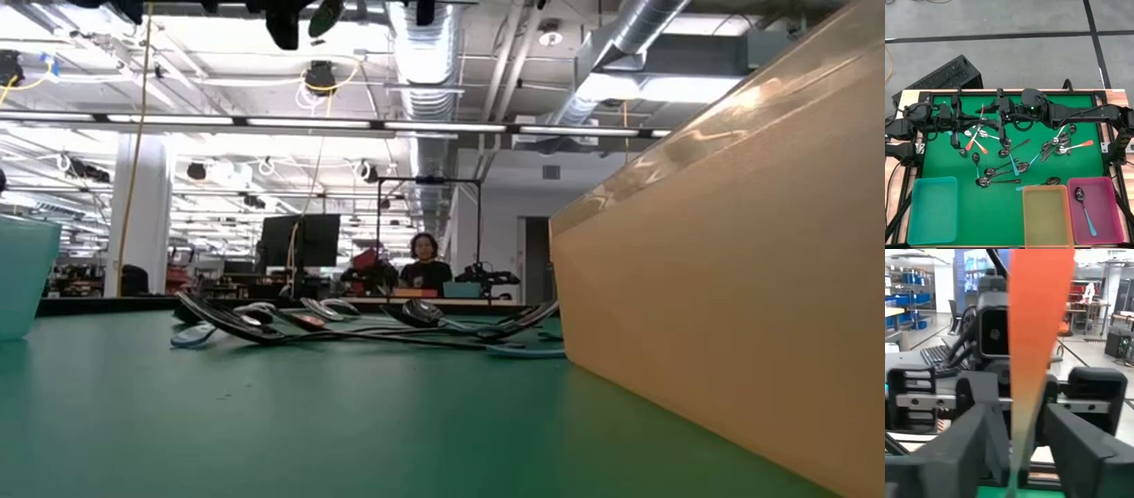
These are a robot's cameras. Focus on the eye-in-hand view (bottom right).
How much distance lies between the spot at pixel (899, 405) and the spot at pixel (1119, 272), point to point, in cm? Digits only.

587.0

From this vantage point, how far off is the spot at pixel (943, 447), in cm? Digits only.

6.2

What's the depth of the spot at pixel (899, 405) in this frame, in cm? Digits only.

16.8

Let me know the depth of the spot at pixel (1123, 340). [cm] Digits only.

447.4

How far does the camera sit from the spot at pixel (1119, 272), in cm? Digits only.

500.9

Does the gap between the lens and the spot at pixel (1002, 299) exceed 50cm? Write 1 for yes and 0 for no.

0

